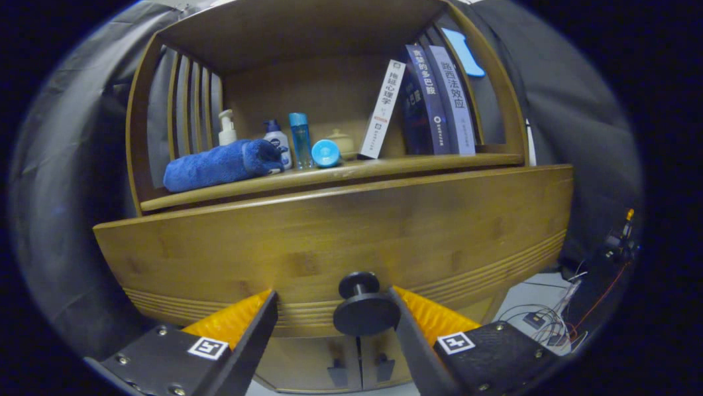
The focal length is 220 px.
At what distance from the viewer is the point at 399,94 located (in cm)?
47.7

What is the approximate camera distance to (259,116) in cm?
51.4

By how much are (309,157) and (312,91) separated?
0.23 meters

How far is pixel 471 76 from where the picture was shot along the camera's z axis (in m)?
0.61

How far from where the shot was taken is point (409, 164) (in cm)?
22.4

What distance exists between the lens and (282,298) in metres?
0.13

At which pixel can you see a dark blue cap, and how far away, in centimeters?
(271, 127), 46.2 centimeters

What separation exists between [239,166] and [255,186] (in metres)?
0.07

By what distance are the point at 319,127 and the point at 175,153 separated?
14.32 inches

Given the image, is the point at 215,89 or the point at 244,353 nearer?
the point at 244,353

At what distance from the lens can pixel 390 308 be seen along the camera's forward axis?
0.11 meters

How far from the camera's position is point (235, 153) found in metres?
0.25

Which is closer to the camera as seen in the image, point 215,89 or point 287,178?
point 287,178

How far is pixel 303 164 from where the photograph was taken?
48.2 cm

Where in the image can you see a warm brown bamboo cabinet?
(326, 242)

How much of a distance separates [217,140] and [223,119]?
6.0cm

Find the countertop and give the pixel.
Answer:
(366, 166)

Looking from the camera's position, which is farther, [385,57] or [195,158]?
[385,57]

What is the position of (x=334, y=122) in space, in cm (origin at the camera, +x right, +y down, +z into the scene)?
(-4.2, -23.2, 54.7)

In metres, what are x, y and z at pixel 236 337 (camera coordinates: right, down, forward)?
(-0.053, 0.076, 0.071)
